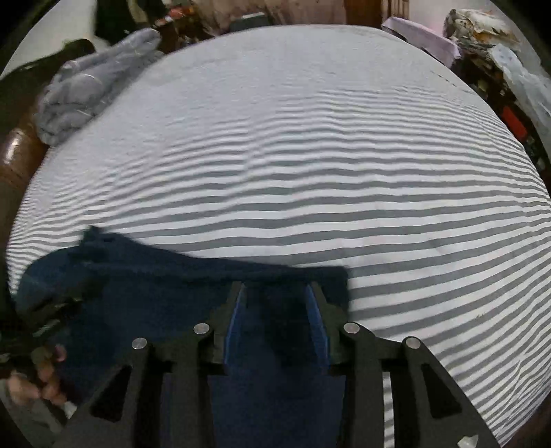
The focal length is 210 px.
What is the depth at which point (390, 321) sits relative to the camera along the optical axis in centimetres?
14.8

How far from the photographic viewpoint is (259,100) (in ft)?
1.000

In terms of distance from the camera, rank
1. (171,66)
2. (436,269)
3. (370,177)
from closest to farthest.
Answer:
1. (436,269)
2. (370,177)
3. (171,66)

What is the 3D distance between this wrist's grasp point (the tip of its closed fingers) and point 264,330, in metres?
0.044

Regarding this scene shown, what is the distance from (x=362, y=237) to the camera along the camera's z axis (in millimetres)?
183

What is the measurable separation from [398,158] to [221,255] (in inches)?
9.38

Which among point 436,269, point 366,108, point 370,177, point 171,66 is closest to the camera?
point 436,269

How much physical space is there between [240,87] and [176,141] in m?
0.173

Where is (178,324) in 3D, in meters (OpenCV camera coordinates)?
(-0.084, 0.080, 0.155)

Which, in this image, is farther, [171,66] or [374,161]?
[171,66]

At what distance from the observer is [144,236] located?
0.218m

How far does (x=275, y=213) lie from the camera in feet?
0.678

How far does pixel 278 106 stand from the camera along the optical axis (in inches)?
11.41

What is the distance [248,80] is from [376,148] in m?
0.301

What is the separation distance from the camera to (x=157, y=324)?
0.514 feet

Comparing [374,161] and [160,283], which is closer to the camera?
[160,283]

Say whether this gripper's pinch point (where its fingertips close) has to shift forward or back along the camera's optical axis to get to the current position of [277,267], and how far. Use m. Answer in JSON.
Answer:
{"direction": "forward", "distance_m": 0.049}

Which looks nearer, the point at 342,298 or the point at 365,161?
the point at 342,298

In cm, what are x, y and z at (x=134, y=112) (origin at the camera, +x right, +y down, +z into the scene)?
(-37.5, -31.6, 39.4)

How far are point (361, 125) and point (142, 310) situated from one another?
350 millimetres

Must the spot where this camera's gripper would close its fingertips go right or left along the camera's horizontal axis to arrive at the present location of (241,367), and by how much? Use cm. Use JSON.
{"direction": "left", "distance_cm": 2.8}

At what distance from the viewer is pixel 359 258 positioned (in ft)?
0.574

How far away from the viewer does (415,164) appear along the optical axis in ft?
0.711

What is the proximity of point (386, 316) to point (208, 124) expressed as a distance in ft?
1.143

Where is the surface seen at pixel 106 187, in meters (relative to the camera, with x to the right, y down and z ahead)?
(-0.307, -0.079, 0.280)

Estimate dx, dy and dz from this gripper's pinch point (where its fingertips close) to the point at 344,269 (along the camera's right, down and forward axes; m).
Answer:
(0.058, -0.004, 0.043)

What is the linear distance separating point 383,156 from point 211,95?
340mm
